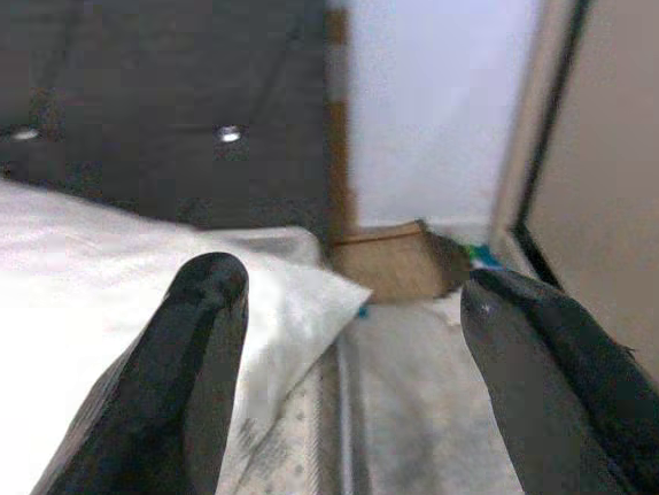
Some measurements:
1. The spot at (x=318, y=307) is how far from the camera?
Roughly 0.451m.
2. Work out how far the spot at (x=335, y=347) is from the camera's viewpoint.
I'd estimate 0.568m.
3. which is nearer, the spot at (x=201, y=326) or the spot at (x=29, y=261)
That would be the spot at (x=201, y=326).
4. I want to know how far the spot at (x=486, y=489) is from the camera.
Its depth is about 0.784m.
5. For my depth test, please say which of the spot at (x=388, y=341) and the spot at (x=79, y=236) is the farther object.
The spot at (x=388, y=341) is further away.
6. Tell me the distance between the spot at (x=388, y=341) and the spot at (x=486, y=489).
I get 0.335m.
